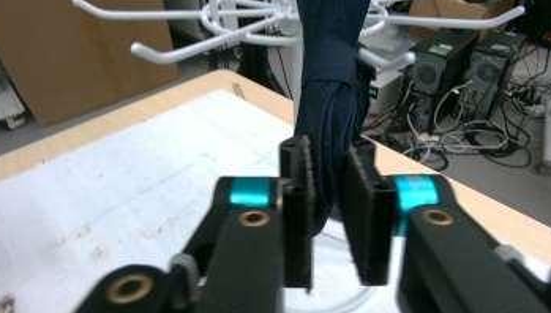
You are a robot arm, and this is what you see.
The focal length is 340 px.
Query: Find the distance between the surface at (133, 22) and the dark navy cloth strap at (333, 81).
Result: Around 195.6 centimetres.
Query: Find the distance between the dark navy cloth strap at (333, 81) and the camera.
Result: Depth: 11.0 centimetres.
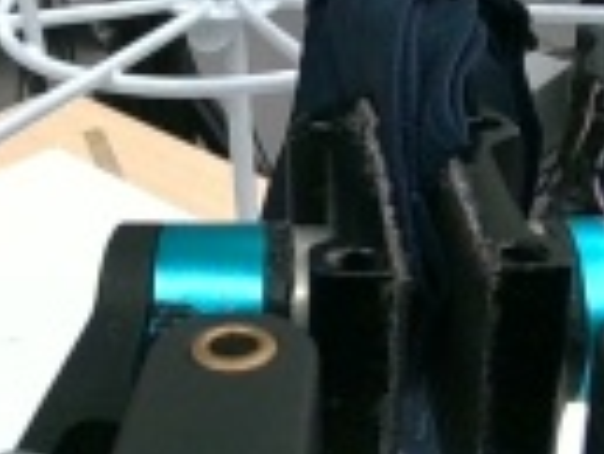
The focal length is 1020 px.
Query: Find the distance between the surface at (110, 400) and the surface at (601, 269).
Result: Around 4.1 centimetres.
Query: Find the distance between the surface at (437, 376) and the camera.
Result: Depth: 9.8 centimetres.
